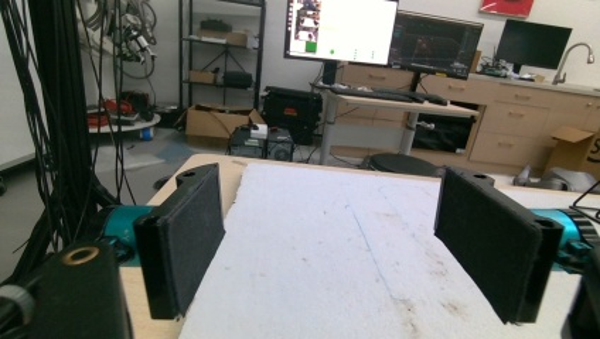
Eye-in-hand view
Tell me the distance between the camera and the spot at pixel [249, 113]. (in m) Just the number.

2.62

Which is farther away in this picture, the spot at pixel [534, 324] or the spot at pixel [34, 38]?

spot at pixel [34, 38]

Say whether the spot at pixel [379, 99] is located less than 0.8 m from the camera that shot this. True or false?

false

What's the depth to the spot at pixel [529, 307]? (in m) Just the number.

0.07

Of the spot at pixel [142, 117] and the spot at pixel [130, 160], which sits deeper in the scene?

spot at pixel [142, 117]

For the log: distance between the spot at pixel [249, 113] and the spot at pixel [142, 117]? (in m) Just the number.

0.86

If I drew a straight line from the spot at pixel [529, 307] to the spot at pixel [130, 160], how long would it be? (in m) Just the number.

2.29

